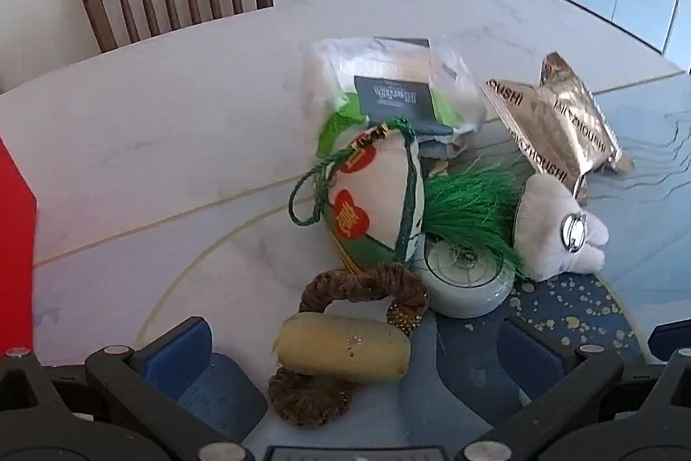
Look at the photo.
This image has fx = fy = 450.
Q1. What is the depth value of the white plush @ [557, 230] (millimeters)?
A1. 201 mm

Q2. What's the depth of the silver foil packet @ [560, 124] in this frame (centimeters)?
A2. 23.7 cm

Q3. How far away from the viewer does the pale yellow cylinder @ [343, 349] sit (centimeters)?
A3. 16.8 cm

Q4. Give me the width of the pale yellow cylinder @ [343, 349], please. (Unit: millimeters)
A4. 25 mm

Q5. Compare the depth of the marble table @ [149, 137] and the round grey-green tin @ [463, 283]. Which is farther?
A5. the marble table

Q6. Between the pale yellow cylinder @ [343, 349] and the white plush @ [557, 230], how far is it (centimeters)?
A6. 11.5 cm

